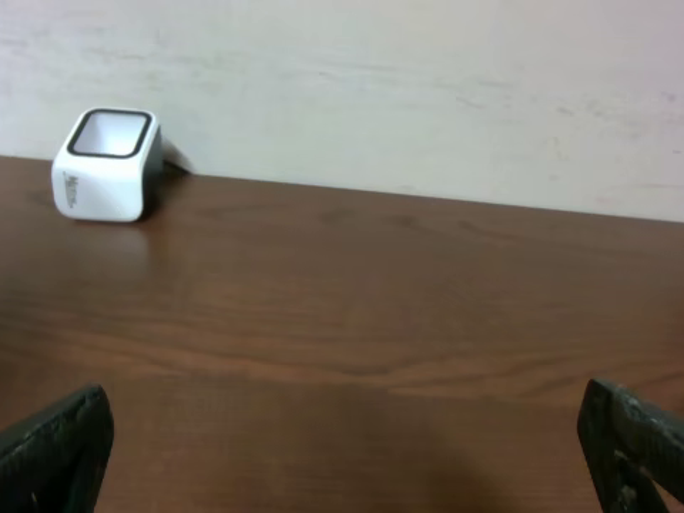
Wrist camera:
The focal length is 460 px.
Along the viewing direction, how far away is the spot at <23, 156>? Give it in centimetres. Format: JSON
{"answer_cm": 59.2}
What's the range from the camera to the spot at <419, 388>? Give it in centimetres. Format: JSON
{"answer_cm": 32.7}
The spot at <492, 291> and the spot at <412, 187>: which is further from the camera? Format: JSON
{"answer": "spot at <412, 187>"}
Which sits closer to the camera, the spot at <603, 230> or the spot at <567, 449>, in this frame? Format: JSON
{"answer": "spot at <567, 449>"}
